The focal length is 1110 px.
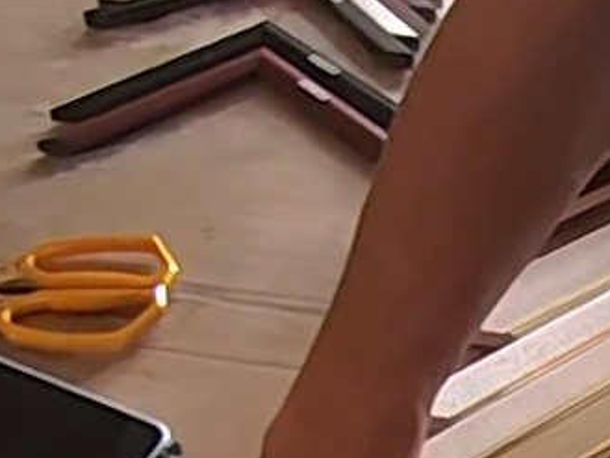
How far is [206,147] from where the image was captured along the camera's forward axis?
84.1cm

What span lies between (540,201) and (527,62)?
0.05 metres

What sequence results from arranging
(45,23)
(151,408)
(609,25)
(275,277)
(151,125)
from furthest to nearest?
(45,23) → (151,125) → (275,277) → (151,408) → (609,25)

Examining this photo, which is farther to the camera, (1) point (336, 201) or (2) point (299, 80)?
(2) point (299, 80)

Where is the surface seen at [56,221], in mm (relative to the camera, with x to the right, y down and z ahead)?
(-169, -5, 767)

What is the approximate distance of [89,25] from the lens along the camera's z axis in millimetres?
980

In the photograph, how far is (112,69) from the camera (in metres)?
0.93

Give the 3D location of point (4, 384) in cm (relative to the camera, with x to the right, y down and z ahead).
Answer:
(-17.1, 8.9, 63.9)

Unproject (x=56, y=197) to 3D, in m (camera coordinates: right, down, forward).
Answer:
(-0.175, -0.022, 0.792)

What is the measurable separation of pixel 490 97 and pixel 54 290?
411 mm

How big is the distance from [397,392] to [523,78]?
11.1cm

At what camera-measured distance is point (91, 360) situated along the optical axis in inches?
25.91

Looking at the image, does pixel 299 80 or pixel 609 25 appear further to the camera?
pixel 299 80

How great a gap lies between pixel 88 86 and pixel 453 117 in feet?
1.97

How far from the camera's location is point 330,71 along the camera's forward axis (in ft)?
2.91

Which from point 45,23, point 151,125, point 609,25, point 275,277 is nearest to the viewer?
point 609,25

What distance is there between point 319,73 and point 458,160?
0.54 meters

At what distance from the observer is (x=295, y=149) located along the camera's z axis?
0.82 metres

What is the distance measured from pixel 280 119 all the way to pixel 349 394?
510mm

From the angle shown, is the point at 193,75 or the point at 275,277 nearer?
the point at 275,277

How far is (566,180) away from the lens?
376 millimetres

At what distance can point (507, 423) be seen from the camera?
0.59m

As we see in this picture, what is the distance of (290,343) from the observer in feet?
2.21
